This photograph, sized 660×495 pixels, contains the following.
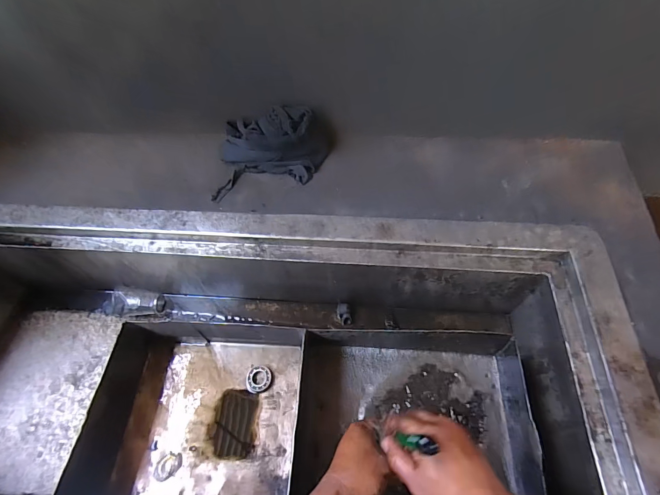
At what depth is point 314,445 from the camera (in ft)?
1.97

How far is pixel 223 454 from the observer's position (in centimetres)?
61.2

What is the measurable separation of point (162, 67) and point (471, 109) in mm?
552

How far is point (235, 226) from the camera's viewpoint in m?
0.61

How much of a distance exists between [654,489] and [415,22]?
73.4cm

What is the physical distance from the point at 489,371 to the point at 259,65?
685 millimetres

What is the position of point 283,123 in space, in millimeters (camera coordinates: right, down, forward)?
(-81, -218, 626)

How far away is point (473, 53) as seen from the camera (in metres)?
0.63

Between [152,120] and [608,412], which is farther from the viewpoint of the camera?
[152,120]

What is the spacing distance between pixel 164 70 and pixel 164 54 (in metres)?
0.03

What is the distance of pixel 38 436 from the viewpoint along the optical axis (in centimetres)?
64.7

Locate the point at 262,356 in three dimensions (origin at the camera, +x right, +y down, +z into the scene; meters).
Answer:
(-0.131, 0.211, 0.691)

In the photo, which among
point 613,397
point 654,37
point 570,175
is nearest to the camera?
point 613,397

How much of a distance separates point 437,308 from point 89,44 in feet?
2.51

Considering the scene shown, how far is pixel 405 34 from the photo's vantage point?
25.06 inches

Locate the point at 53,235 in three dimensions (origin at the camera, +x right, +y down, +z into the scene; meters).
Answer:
(-0.506, -0.023, 0.651)

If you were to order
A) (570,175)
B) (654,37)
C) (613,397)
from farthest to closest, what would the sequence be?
(570,175)
(654,37)
(613,397)

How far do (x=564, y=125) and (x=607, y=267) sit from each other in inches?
10.77

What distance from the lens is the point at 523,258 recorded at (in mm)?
579

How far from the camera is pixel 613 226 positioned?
562 mm

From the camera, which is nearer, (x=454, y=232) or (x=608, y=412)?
(x=608, y=412)

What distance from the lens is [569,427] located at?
1.638ft

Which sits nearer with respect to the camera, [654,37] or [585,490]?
[585,490]
